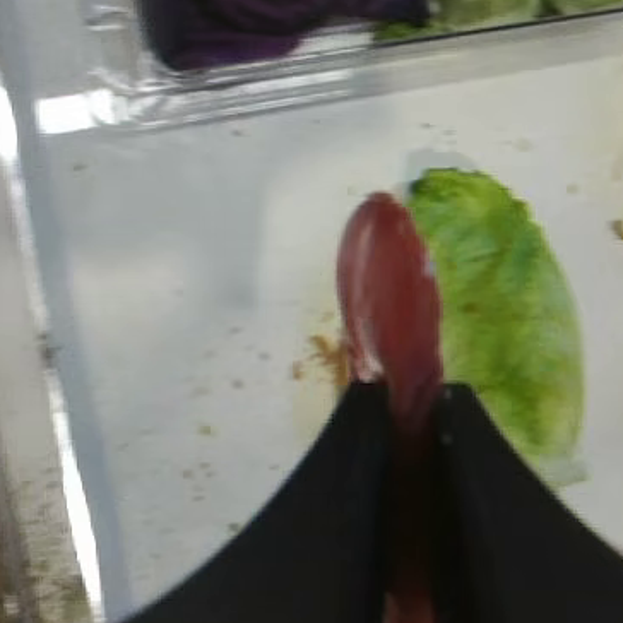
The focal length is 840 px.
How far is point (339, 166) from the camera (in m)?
0.286
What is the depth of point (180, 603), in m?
0.066
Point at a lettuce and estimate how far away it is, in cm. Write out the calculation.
Location: (510, 332)
Endpoints: (473, 173), (536, 461)
Size in pixels = sqrt((536 - 473)**2 + (461 - 173)**2) = 295 px
Physical size ~ 10.1 cm
Depth = focal length * physical size / size in pixels = 840 * 10.1 / 295 = 28.8 cm
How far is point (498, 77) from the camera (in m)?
0.308
